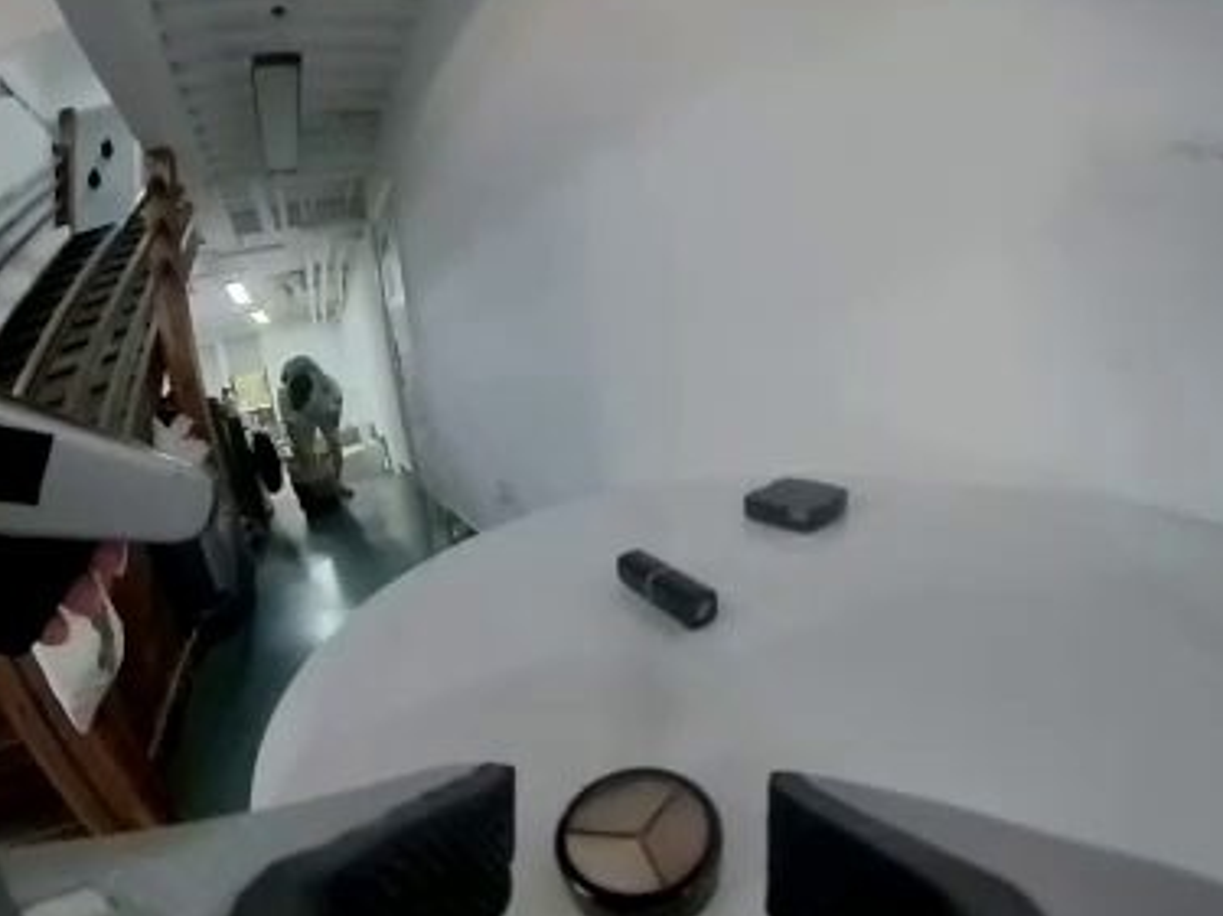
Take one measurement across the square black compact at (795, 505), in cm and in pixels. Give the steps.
Real size ≈ 8.0 cm
Edge pixels: (745, 505), (846, 505)
Size in pixels = 846 - 745 = 101 px
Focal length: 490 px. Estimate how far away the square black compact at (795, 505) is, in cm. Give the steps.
Distance from the camera = focal length * real size / size in pixels = 490 * 8.0 / 101 = 38.8 cm
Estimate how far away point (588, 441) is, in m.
1.182
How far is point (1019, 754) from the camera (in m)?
0.149
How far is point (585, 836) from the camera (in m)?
0.126
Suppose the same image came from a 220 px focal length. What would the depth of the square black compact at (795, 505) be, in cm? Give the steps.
Distance from the camera = focal length * real size / size in pixels = 220 * 8.0 / 101 = 17.4 cm
